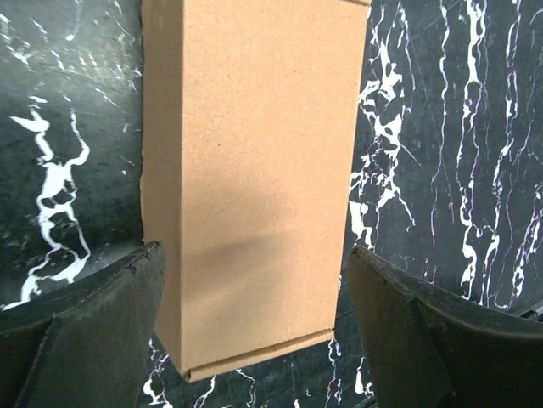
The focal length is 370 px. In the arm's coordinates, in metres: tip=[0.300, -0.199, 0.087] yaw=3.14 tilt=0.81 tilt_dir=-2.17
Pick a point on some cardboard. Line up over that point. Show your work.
Cardboard: at (253, 61)
Spot straight below the gripper: (233, 238)
Error right in the picture ≈ 0.009 m
Error up in the picture ≈ 0.075 m
Picture right, in the arm's axes = (cos(yaw), sin(yaw)) = (cos(3.14), sin(3.14)) = (-1.000, 0.002)
Picture up, in the arm's axes = (-sin(yaw), cos(yaw)) = (-0.002, -1.000)
Move = error right × picture right + error up × picture up = 0.009 × (-1.000, 0.002) + 0.075 × (-0.002, -1.000) = (-0.009, -0.075) m
New position = tip + move = (0.300, -0.199) + (-0.009, -0.075) = (0.291, -0.274) m
Distance to move = √((-0.009)² + (-0.075)²) = 0.076 m
Already lined up (within 0.02 m)? 0.076 ≥ 0.02, so no
